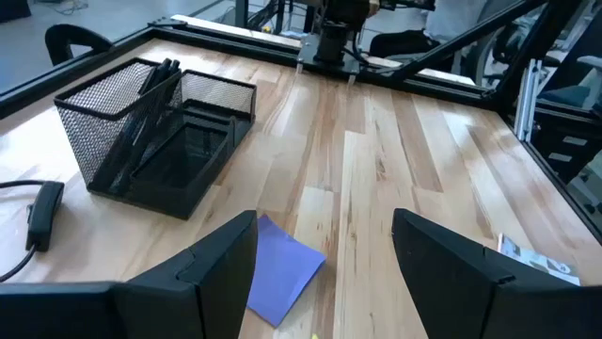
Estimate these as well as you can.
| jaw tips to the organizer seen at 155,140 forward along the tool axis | 0.206 m |
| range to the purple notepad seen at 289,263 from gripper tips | 0.182 m |
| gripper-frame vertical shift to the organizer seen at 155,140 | down by 0.020 m |
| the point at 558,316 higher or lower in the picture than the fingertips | lower |
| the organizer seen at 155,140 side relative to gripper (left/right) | left |
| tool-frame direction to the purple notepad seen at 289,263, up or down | down |
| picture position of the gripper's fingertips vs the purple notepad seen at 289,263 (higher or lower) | higher |
